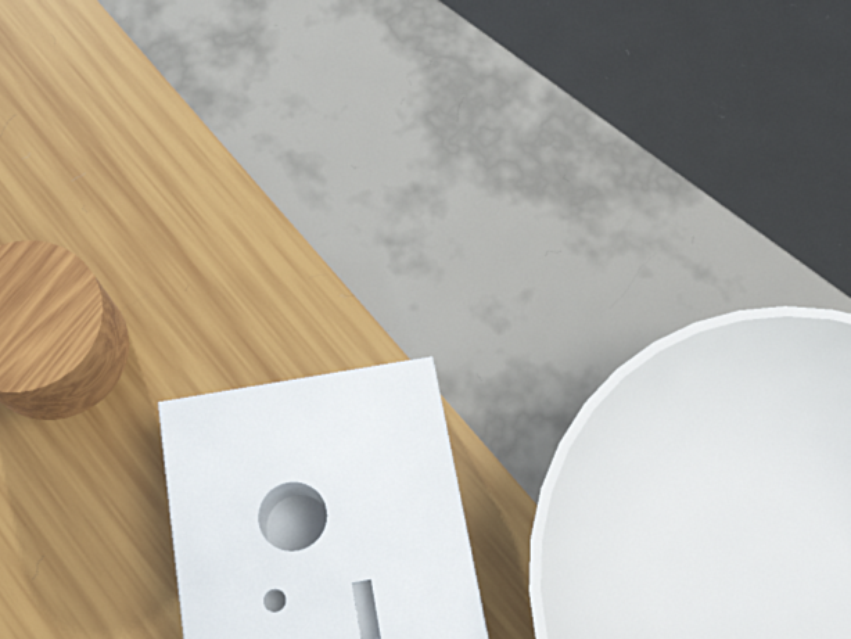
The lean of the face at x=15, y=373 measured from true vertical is 90°.
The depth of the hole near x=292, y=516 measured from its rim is 2.5 centimetres.
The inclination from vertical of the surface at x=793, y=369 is 32°.
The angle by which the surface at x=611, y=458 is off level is 53°.
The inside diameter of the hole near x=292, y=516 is 2.1 centimetres.
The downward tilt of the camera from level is 71°.
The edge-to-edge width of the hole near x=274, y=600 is 0.7 centimetres.
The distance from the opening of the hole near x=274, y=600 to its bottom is 0.9 centimetres.
